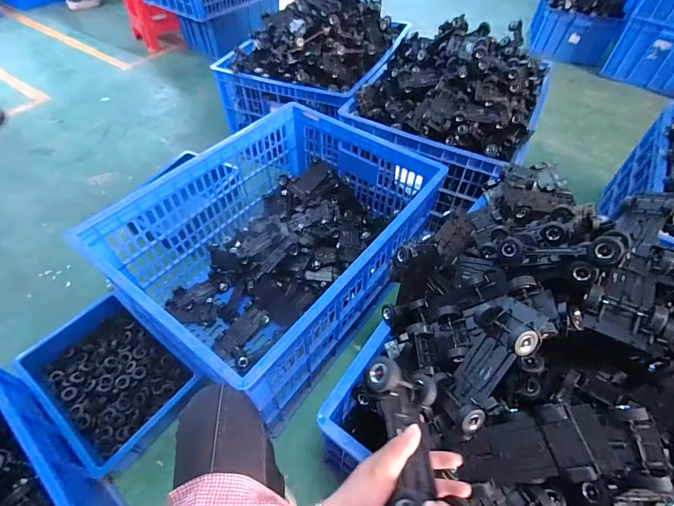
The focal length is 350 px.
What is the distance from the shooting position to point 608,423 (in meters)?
0.44

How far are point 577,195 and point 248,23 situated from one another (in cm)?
213.9

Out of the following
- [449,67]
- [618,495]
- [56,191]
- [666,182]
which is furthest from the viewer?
[56,191]

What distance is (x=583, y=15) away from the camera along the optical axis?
2003 millimetres

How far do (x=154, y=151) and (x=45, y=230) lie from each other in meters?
0.58

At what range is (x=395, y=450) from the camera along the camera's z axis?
33.1 centimetres

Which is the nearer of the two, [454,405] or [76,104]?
[454,405]

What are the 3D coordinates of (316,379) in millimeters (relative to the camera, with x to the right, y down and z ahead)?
(-62, 371, 1017)

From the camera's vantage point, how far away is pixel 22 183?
1490 mm

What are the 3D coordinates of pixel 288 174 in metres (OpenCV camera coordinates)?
(-0.192, -0.309, 1.370)

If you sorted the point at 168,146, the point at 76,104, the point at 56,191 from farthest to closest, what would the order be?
the point at 76,104
the point at 168,146
the point at 56,191

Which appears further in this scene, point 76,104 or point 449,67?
point 76,104

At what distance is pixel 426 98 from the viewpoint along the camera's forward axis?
1129 millimetres

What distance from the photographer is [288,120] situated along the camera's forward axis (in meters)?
1.23

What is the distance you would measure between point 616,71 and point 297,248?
220.6 centimetres

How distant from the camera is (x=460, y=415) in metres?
0.47

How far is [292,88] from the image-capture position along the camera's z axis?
51.81 inches

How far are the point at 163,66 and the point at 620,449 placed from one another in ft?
9.37

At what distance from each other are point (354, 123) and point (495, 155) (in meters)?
0.46

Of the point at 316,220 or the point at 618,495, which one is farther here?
the point at 316,220

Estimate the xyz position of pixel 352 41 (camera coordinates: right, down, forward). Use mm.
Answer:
(60, -828, 1352)

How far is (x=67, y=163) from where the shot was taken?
158.6 cm

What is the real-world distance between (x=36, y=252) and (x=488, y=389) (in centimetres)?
157.4
